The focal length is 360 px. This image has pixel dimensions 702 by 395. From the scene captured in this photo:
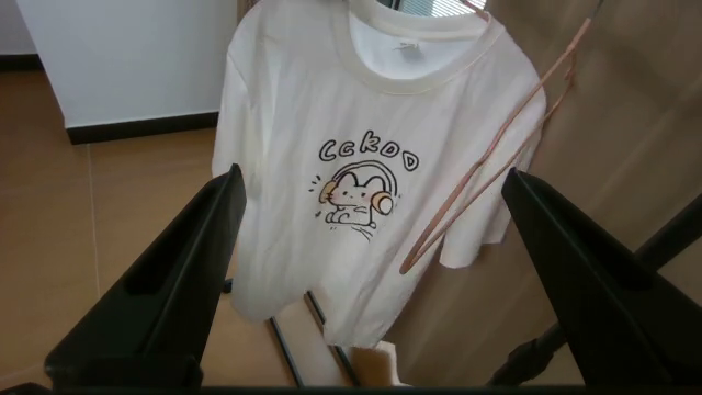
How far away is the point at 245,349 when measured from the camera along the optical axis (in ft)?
3.89

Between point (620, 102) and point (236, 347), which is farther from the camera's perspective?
point (236, 347)

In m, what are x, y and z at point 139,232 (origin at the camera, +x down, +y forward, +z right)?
(0.144, 1.443, -0.851)

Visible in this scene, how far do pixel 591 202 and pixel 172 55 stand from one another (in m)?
1.66

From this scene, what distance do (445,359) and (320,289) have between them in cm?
47.2

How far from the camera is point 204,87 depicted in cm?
170.0

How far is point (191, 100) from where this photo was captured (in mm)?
1718

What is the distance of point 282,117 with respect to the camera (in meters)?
0.57

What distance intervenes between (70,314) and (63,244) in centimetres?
32.2

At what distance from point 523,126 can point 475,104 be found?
2.81 inches

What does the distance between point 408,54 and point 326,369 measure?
1.04 meters

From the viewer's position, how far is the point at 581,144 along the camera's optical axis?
0.52 metres

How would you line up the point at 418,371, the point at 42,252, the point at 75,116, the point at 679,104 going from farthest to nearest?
the point at 75,116 → the point at 42,252 → the point at 418,371 → the point at 679,104

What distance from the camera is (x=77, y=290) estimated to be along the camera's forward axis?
4.031 ft

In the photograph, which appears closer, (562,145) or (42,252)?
(562,145)

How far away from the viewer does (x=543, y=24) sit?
51.4 cm

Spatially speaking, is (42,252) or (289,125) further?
(42,252)

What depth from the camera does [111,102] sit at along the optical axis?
5.232ft

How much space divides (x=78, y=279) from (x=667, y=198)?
5.302 ft

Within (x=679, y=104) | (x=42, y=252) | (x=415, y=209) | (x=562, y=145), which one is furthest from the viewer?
(x=42, y=252)

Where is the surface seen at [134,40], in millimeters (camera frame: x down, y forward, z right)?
(-639, 1440, -876)

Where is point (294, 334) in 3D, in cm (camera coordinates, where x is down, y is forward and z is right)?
(47.7, 123.9, -18.9)

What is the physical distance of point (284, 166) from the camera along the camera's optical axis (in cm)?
61.6
